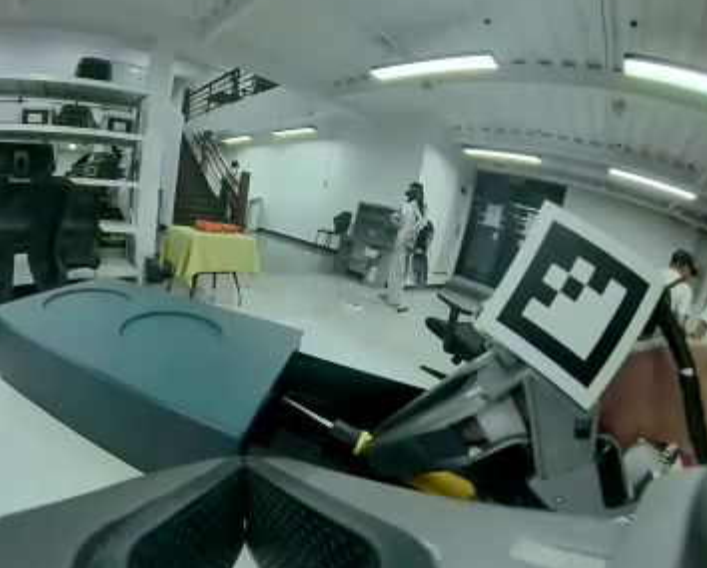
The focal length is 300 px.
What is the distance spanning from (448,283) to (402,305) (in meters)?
2.71

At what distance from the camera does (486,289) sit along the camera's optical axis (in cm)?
639.2

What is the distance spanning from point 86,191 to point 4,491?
2.15m

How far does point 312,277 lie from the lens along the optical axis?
15.033 ft

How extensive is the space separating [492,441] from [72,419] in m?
0.27

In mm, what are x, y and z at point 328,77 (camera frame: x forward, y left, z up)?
(3881, 174, 2863)

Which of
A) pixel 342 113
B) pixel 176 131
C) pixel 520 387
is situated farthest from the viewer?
pixel 342 113

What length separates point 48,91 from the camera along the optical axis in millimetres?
1486

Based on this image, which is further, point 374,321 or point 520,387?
point 374,321

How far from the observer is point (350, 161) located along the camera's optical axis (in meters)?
5.22

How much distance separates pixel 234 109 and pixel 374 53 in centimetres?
342.1

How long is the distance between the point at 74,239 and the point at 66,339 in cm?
209.6

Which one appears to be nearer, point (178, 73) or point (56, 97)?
point (56, 97)

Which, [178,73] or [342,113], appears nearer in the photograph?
[342,113]

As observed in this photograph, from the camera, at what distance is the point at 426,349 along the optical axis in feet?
9.88

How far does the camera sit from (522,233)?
6022 millimetres

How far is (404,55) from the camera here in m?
3.10

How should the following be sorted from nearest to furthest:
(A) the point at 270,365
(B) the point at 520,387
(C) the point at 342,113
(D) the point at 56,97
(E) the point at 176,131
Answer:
1. (B) the point at 520,387
2. (A) the point at 270,365
3. (D) the point at 56,97
4. (E) the point at 176,131
5. (C) the point at 342,113

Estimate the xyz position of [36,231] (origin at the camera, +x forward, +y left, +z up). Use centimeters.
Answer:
(87.4, 139.2, 29.7)

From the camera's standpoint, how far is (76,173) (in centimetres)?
186.0

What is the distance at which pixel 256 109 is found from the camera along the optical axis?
5.13 metres

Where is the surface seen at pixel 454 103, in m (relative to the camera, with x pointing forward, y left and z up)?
(4.130, -1.523, 2.489)

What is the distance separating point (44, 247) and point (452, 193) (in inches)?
235.84
